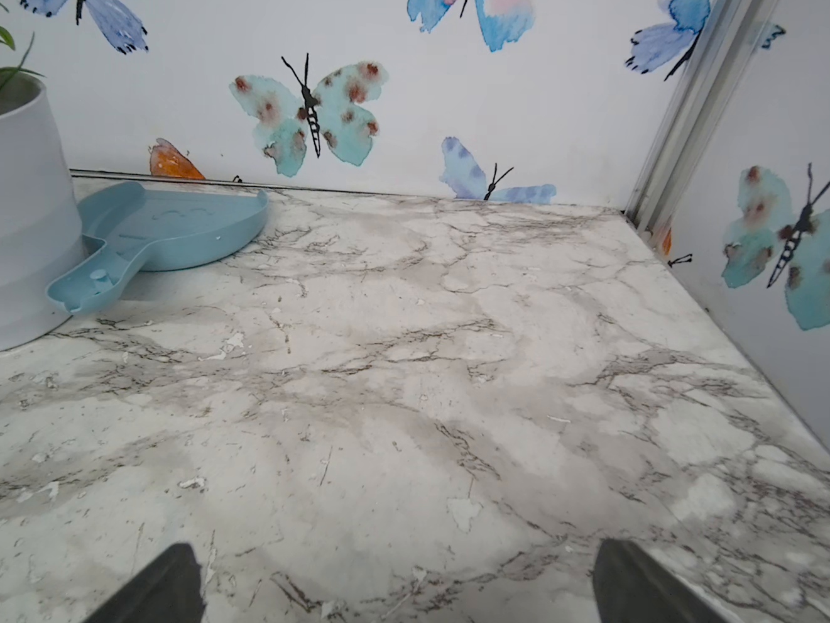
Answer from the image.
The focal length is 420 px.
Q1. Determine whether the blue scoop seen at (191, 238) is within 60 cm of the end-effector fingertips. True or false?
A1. True

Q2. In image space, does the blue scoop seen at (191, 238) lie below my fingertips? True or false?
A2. False

